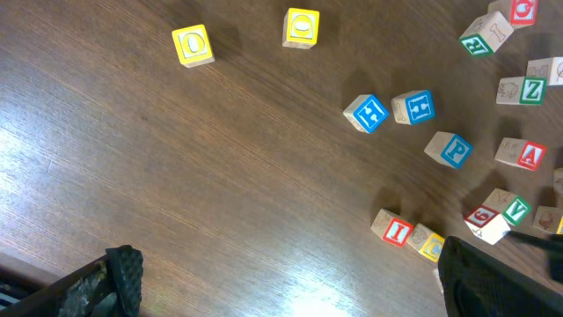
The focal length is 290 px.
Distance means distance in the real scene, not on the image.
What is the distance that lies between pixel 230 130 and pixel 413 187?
23.5 centimetres

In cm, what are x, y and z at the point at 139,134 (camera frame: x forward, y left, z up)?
(30.1, 15.0, 2.6)

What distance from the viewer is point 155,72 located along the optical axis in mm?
291

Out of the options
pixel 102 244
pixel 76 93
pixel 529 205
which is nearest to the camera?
pixel 76 93

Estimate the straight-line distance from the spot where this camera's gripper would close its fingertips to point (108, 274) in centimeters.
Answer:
5.0

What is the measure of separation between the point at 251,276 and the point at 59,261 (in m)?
0.215

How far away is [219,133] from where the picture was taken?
31.2cm

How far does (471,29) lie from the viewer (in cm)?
31.6

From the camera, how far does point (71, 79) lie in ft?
0.925

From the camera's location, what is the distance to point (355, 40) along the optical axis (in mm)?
313

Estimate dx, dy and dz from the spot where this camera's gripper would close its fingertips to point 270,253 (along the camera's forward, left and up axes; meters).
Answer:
(0.252, 0.013, -0.081)

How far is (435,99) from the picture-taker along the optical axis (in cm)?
33.8

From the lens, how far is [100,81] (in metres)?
0.286

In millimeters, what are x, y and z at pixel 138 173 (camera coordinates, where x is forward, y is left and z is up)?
(308, 155, -16)

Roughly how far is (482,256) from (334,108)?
262 millimetres

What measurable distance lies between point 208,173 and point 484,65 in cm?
34.8

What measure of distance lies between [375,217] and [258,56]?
0.237 metres

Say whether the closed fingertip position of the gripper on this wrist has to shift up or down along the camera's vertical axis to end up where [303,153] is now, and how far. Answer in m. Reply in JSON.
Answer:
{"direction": "up", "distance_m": 0.040}

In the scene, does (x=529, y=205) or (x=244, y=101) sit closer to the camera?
(x=244, y=101)

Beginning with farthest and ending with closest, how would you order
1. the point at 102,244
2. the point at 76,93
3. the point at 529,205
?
1. the point at 529,205
2. the point at 102,244
3. the point at 76,93

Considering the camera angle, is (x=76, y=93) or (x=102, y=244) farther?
(x=102, y=244)

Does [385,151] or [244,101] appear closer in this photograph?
[244,101]

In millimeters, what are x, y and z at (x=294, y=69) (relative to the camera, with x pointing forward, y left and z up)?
(309, -13, 97)

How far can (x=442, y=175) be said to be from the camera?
35.9cm

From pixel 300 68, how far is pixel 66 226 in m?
0.308

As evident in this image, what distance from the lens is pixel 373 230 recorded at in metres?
0.360

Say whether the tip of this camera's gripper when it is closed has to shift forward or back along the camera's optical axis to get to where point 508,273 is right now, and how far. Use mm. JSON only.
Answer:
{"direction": "back", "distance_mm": 29}
